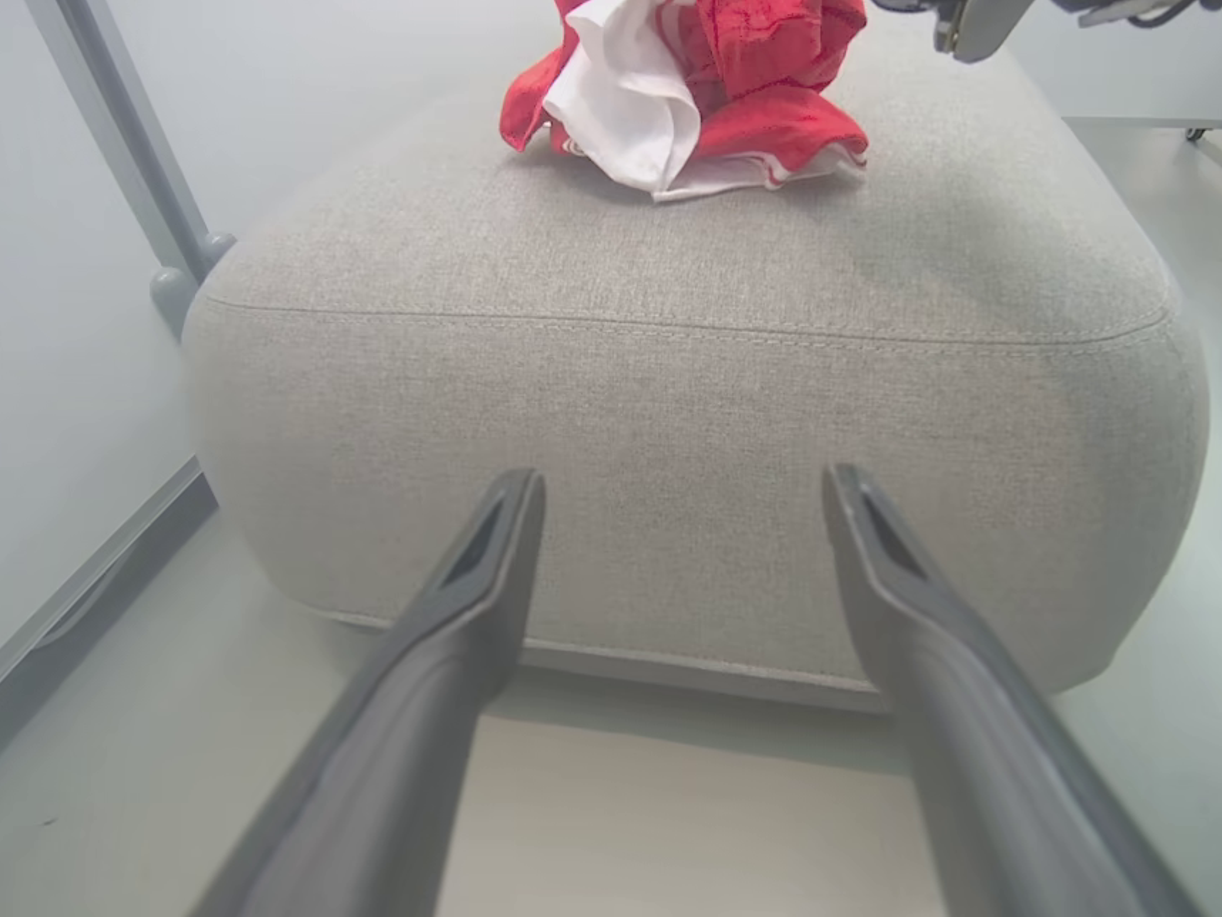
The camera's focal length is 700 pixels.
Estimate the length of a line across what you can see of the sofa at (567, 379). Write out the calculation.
Physical span ≈ 51.9 cm
Opposite edges: (188, 402), (1196, 343)
Apparent span = sqrt((1196 - 188)^2 + (402 - 343)^2) = 1010 px
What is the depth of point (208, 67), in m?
0.653
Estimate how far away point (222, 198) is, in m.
0.689
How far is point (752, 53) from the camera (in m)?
0.303
